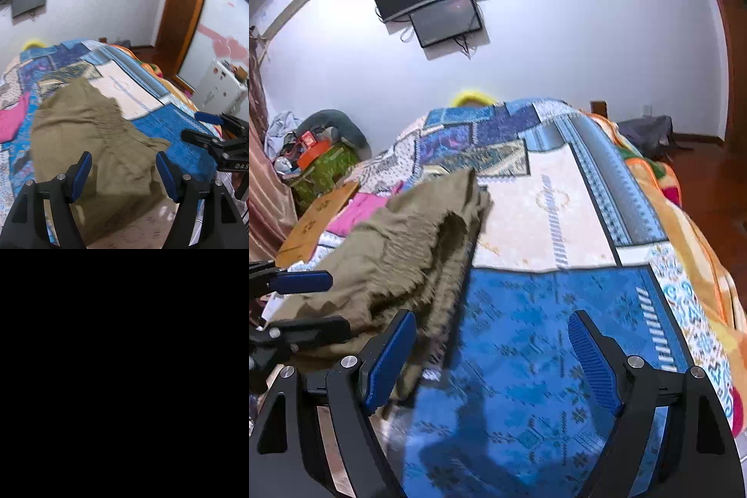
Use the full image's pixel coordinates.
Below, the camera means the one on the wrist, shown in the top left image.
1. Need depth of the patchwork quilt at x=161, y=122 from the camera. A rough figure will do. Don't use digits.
two hundred ninety-seven millimetres
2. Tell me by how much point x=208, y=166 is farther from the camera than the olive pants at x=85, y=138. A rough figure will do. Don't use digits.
forty-six millimetres
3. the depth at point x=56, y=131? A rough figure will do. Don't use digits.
one hundred sixty-eight millimetres
